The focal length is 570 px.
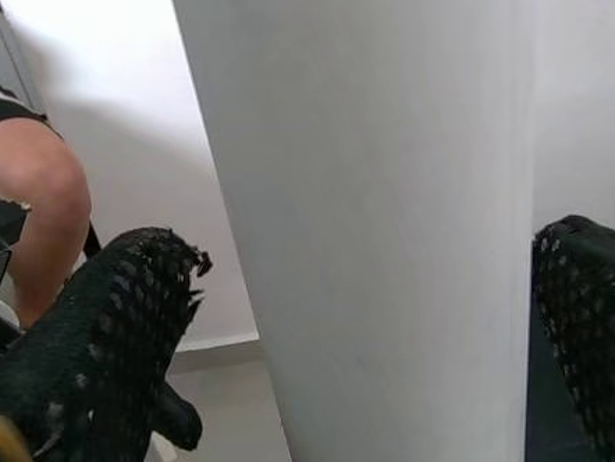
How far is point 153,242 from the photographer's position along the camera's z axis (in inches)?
3.57

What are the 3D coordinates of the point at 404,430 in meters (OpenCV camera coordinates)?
(0.013, 0.028, 0.076)

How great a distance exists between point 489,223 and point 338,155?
0.02 m

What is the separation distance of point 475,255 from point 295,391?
0.111 ft

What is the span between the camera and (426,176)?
0.06 meters

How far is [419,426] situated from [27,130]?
0.80 meters

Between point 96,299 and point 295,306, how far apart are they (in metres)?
0.03

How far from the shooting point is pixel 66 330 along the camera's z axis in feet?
0.22

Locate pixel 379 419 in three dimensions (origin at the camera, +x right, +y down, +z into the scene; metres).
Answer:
(0.010, 0.026, 0.076)

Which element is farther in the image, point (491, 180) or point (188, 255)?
point (188, 255)

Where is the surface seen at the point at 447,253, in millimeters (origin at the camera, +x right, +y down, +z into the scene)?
(17, 3, 66)

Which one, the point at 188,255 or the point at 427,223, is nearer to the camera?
the point at 427,223

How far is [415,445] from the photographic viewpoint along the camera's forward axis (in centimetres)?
7.8

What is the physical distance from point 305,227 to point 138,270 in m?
0.03

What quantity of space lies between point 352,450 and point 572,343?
3.7cm

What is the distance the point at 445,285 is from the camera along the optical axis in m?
0.07

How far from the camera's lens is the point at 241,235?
3.01 inches

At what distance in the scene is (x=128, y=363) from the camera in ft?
0.24

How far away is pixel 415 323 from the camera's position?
7.0 centimetres

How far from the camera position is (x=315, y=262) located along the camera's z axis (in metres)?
0.07

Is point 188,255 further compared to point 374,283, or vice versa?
point 188,255
